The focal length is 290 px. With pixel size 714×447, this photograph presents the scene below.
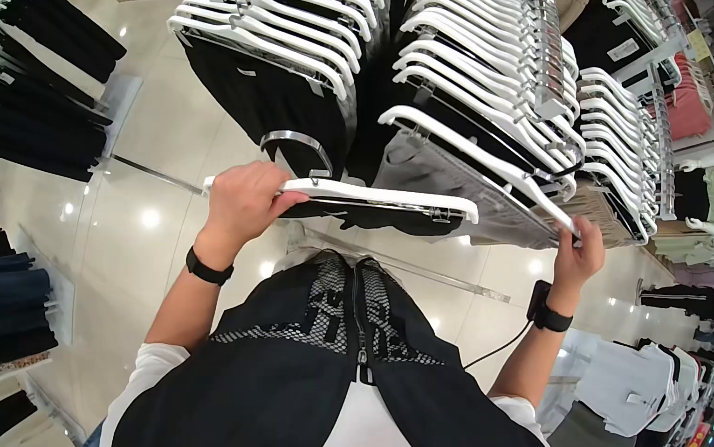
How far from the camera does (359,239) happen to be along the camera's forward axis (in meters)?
1.55

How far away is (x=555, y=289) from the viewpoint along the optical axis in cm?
34.3

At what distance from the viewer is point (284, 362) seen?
232 mm

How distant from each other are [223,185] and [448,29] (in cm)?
37.7

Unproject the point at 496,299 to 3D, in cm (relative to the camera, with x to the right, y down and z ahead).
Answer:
(88.3, 48.1, 161.2)

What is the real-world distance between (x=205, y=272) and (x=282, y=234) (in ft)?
3.56

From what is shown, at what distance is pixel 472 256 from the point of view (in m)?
1.56

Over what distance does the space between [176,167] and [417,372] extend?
1.64m

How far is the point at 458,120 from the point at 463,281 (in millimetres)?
1355

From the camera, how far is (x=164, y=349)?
0.28 metres

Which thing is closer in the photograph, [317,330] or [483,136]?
[317,330]

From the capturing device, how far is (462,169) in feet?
1.19

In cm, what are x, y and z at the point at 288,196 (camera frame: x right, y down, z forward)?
(-7.5, -3.0, 30.9)

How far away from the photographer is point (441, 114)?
0.42 metres

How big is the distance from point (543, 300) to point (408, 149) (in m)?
0.32

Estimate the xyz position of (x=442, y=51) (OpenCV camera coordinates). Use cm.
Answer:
(13.2, -25.4, 35.8)

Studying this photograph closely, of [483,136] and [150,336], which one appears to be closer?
[150,336]

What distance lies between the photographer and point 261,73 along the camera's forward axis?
41.0cm

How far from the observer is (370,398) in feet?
0.72

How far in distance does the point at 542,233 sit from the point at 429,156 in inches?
8.57
